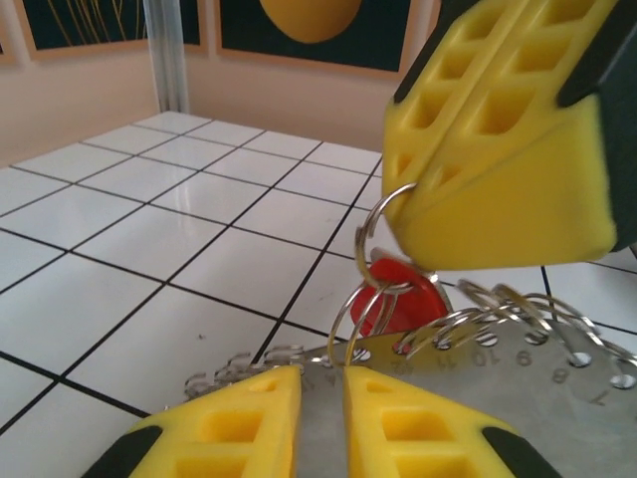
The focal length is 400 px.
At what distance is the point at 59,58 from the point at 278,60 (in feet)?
1.038

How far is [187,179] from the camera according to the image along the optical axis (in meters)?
0.476

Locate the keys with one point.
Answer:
(407,299)

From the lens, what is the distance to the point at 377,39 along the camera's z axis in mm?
591

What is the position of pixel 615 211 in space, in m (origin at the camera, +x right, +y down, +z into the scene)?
(0.055, -0.005, 0.072)

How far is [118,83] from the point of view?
0.635m

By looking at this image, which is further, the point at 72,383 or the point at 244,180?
the point at 244,180

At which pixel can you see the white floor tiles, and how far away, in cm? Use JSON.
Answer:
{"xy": [149, 258], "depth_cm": 34.0}

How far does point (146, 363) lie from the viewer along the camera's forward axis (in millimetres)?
249

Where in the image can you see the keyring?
(538, 322)

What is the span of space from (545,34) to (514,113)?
1.6 centimetres

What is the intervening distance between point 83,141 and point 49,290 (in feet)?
1.092

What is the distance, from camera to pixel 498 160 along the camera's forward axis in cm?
6.8

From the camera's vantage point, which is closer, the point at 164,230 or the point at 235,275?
the point at 235,275

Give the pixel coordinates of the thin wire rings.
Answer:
[468, 317]

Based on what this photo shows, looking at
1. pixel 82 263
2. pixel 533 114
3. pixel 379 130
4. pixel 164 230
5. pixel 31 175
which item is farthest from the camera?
pixel 379 130

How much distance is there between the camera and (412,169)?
83 mm

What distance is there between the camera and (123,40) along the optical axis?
2.052 feet

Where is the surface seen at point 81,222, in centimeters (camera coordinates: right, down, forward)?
(-22.8, -1.8, 37.8)

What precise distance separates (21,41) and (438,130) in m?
0.603

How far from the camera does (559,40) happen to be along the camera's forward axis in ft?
0.234
